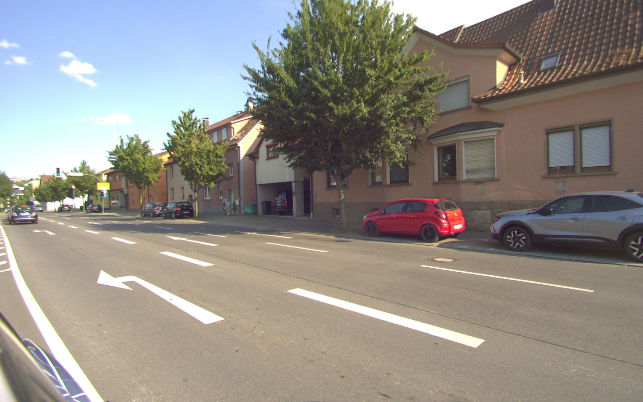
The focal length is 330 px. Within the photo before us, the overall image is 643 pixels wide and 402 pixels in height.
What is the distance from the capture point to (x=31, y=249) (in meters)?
12.0

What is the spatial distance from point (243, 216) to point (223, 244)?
1624cm

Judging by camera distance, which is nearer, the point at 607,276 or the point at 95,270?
the point at 607,276

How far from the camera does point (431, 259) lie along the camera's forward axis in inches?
345

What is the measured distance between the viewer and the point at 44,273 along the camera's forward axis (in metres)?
7.54

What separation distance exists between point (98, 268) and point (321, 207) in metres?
13.6

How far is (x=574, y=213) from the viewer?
30.7 ft

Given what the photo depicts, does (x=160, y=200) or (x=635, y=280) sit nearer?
(x=635, y=280)

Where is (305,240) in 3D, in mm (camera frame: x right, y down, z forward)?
(-464, 1633, 13909)

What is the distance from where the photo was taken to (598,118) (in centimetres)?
1043

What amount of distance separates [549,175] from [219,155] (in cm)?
2188

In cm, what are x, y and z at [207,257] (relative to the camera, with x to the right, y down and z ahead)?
(-310, 158, 949)

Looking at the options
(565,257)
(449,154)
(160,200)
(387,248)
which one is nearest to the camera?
(565,257)

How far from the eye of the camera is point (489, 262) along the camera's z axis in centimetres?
815

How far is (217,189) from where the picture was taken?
3183 cm

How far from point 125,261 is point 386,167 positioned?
11.7 metres

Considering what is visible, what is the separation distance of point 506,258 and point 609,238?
7.10 feet

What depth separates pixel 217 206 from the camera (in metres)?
31.9

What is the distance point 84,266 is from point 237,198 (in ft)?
68.0

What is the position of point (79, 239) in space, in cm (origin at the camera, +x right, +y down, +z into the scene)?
(-1085, 176, 1530)

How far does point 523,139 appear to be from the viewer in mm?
12022

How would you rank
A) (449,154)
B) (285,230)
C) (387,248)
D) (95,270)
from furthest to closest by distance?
1. (285,230)
2. (449,154)
3. (387,248)
4. (95,270)

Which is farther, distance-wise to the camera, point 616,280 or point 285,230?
point 285,230
